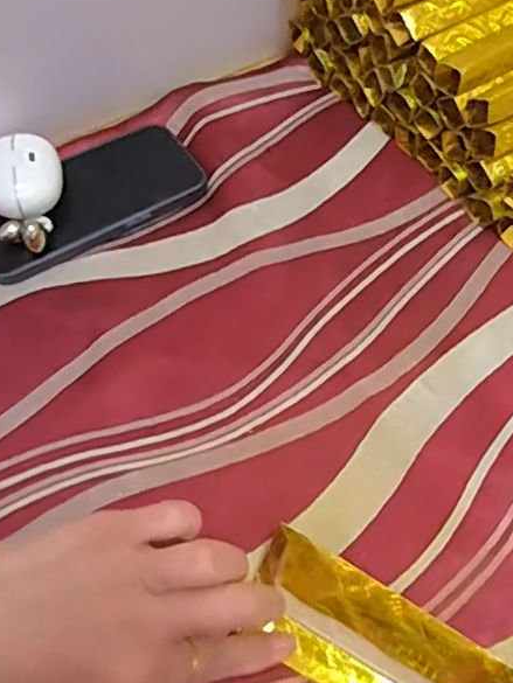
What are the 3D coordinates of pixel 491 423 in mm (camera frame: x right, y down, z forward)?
(130, 45, 362)

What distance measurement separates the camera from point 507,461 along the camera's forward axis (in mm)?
351

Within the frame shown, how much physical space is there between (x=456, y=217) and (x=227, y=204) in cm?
15.5

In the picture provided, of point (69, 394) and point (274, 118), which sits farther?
point (274, 118)

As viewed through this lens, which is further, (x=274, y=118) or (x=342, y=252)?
(x=274, y=118)

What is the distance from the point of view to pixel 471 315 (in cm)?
40.1

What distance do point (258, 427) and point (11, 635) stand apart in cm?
14.9

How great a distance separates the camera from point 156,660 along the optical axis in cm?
26.4

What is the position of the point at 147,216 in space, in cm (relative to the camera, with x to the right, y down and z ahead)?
(-6.9, -8.0, 42.9)

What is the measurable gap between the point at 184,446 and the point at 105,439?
41mm

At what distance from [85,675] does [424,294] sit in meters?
0.272

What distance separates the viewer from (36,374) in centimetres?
37.8

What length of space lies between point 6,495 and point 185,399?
0.098 m

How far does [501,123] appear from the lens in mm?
398

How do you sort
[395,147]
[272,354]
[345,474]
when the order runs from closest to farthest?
[345,474] → [272,354] → [395,147]

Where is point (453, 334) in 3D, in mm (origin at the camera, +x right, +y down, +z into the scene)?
(119, -4, 394)

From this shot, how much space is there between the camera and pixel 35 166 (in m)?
0.414

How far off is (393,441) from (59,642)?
183 mm

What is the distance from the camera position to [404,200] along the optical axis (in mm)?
449

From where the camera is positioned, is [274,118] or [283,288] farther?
[274,118]

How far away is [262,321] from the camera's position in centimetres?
39.6

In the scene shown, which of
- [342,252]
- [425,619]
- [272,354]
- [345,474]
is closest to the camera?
[425,619]

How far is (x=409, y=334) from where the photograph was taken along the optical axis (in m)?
0.394
